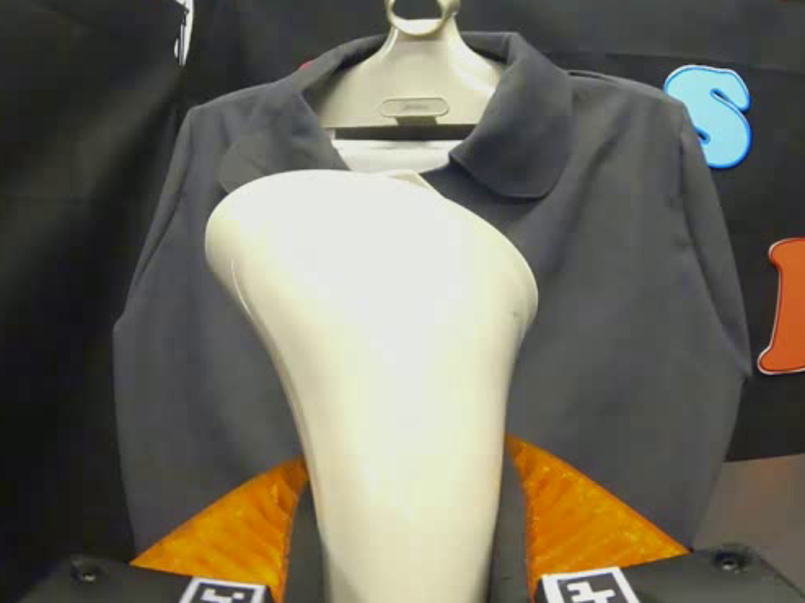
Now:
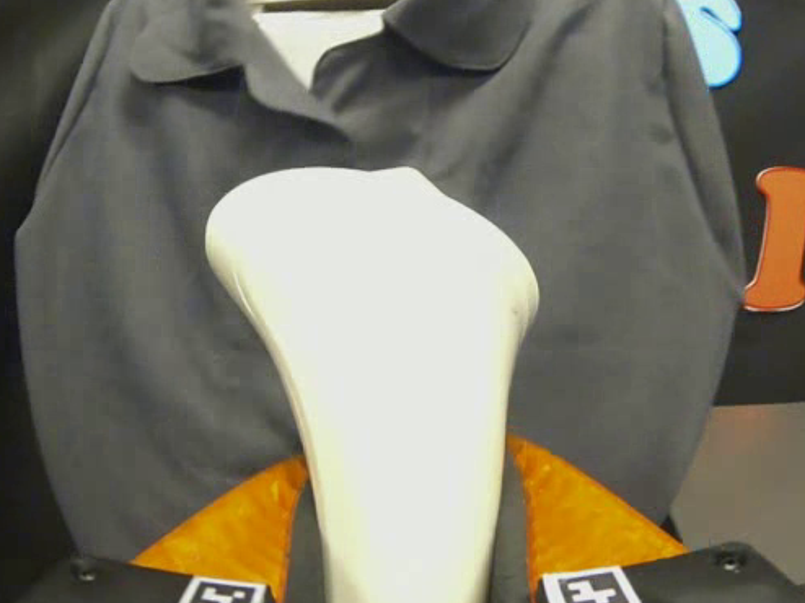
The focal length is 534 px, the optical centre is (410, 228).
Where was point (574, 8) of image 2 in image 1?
[605, 138]
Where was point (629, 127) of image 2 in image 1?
[653, 240]
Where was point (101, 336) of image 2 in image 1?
[199, 420]
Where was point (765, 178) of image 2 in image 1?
[776, 251]
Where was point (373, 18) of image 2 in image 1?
[439, 151]
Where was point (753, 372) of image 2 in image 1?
[766, 430]
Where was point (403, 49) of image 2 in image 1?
[467, 181]
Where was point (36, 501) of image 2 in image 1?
hidden
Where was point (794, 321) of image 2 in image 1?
out of view
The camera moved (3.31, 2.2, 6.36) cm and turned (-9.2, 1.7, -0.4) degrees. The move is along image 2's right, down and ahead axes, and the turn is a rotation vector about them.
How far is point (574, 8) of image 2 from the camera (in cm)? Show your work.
Same point in image 1: (605, 138)
Lens distortion: too large to triangulate
Depth by eye ≈ 30.0 cm
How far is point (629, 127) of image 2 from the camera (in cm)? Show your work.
Same point in image 1: (653, 240)
Lens distortion: too large to triangulate
Depth by eye ≈ 29.1 cm
